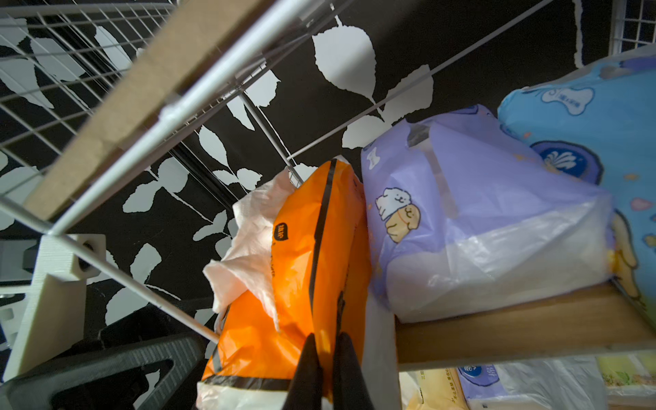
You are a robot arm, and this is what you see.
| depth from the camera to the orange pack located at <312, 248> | 10.3 cm |
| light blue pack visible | yes |
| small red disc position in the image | can't see any small red disc |
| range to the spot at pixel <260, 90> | 39.7 cm |
